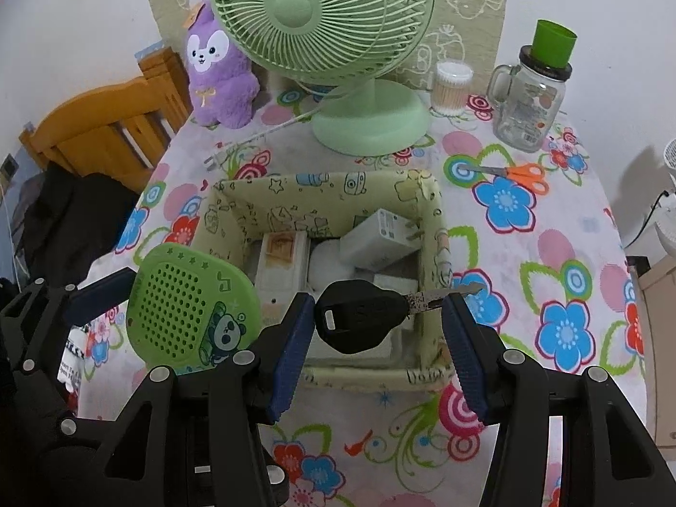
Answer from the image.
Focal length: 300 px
Question: need width of the black key at (355,313)
No need to be exact. Write numbers in words.
Answer: Thirty-two millimetres.

Question: How far off is the fuzzy purple plush toy at (224,86) from whoever took this picture? No need to be exact. Write numbers in words.
Answer: Three hundred seventy millimetres.

Question: Work out whether the black key at (355,313) or the box at (326,205) is the more distant one.
Answer: The box.

